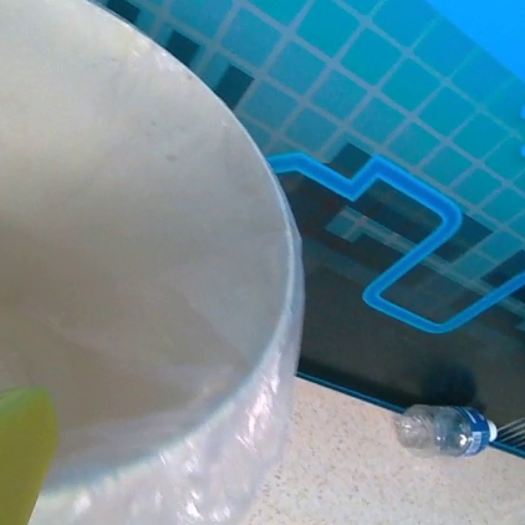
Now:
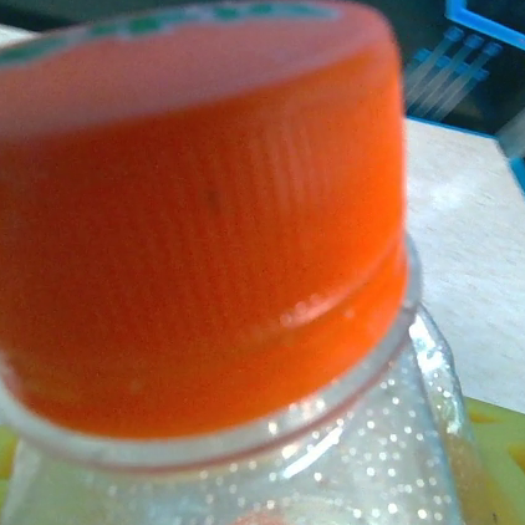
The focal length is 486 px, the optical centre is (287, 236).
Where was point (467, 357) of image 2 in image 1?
out of view
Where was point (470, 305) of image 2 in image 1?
out of view
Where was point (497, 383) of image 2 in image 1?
out of view
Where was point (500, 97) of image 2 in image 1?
out of view
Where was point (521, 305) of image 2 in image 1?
out of view
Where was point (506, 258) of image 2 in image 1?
out of view
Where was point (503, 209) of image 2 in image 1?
out of view
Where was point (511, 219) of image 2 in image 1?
out of view
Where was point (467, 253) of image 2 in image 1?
out of view
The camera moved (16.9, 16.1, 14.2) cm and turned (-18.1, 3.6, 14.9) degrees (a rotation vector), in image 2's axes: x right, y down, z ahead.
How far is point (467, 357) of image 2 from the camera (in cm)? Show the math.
In image 1: out of view, so can't triangulate
Depth by eye ~ 49.2 cm
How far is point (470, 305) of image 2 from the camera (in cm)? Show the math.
In image 1: out of view, so can't triangulate
Depth by eye ~ 53.8 cm
